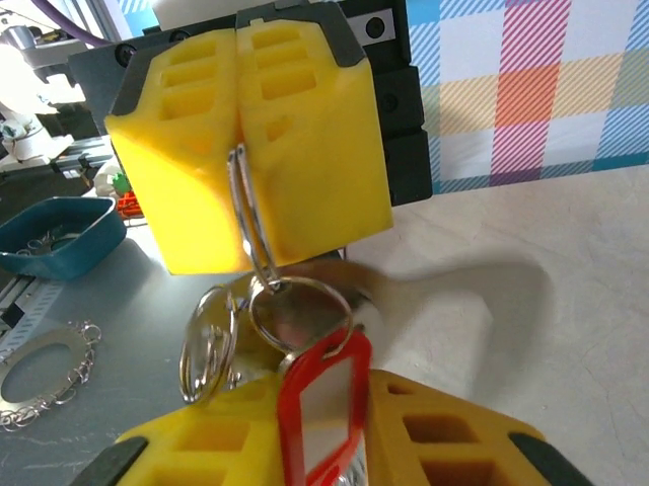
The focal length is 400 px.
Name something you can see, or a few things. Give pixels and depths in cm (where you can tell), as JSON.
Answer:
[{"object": "keys", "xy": [322, 405], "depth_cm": 7.9}, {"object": "keyring", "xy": [243, 208]}]

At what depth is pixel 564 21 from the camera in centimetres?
55.0

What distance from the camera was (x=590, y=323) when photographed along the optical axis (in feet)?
1.394

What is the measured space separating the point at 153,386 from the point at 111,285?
0.241 m

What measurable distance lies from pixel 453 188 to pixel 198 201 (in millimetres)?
719

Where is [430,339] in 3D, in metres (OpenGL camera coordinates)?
(0.125, -0.107, -0.448)

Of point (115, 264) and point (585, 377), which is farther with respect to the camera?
point (115, 264)

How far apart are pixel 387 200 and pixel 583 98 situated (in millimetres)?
711

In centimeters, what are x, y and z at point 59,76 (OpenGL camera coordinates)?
(-65.9, 42.6, -99.7)

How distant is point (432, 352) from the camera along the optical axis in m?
0.435

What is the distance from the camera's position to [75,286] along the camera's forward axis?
0.651 metres

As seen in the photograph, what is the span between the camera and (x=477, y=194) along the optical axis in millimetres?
641

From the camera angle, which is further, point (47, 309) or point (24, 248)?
point (24, 248)

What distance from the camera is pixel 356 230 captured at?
0.225 ft

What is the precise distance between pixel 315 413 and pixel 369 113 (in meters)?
0.058

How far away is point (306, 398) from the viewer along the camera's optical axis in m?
0.076

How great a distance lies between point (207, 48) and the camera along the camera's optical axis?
9.0 centimetres

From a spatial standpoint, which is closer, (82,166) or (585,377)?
(585,377)
